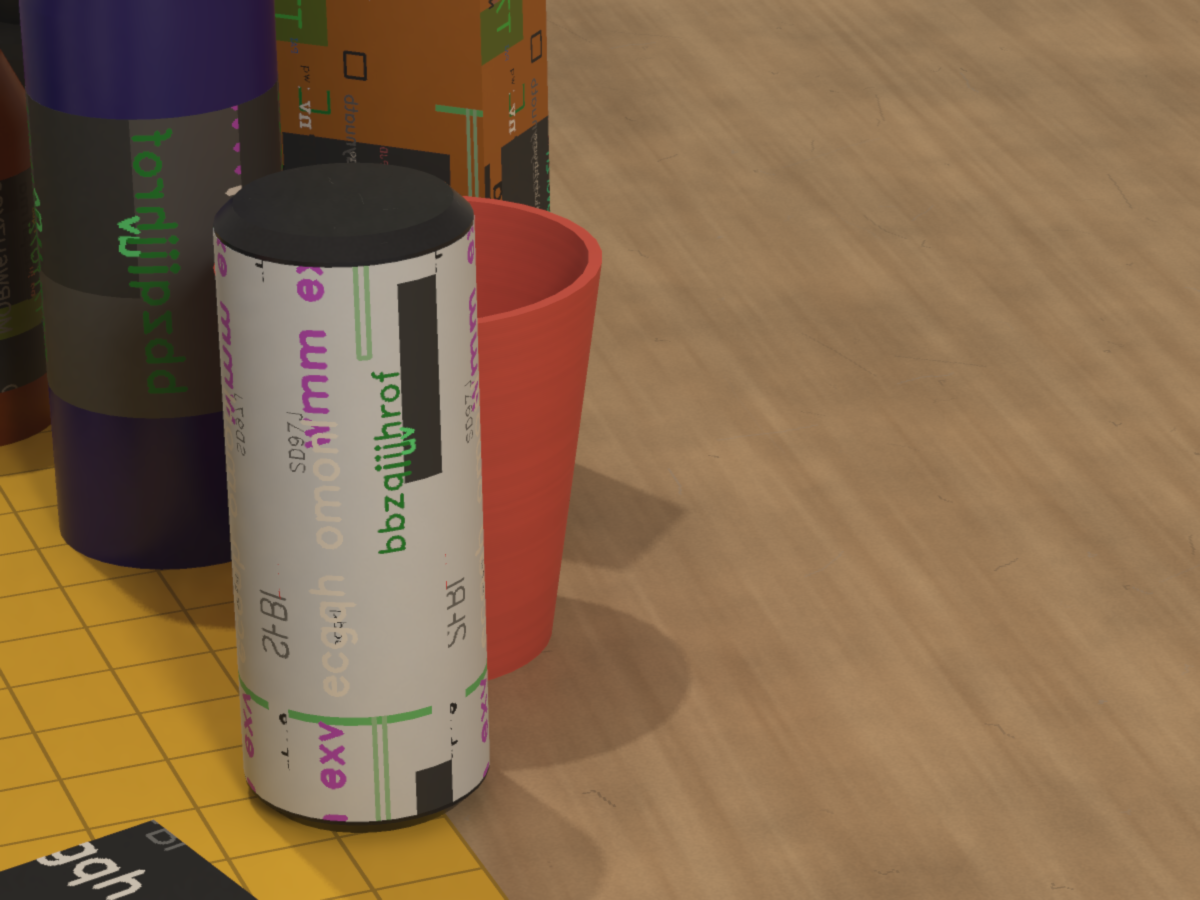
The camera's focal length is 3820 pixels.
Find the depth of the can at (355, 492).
Approximately 77 centimeters.
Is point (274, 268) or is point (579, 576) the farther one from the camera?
Point (579, 576).
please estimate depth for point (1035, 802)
Approximately 82 centimeters.
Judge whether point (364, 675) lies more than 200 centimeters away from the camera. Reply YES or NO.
NO.
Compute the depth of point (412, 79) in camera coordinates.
Approximately 93 centimeters.
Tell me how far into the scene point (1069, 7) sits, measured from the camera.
Approximately 135 centimeters.
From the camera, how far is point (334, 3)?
Approximately 93 centimeters.
